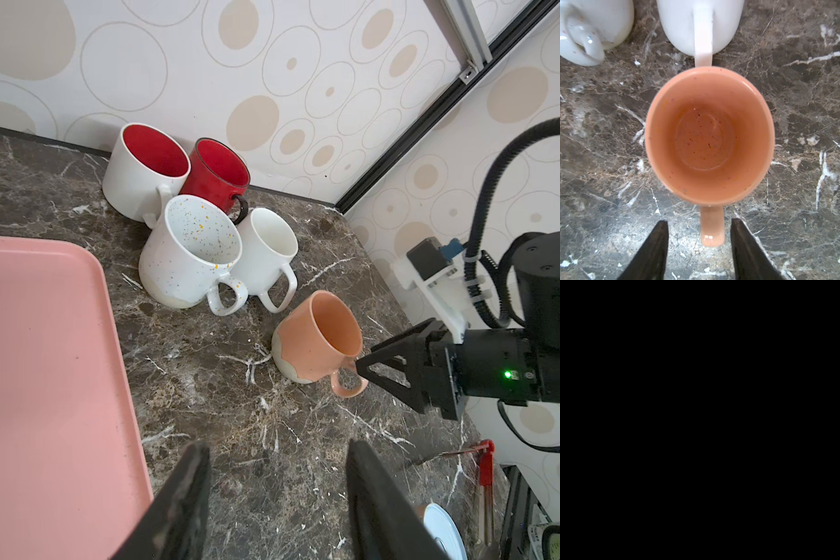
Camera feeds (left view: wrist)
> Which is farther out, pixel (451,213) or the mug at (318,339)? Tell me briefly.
Pixel (451,213) is deeper.
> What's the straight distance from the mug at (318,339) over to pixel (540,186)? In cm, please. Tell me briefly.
The distance is about 62cm.
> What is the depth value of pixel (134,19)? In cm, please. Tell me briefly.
I'd estimate 36cm.
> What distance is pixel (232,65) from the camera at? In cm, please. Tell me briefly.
That's 46cm.
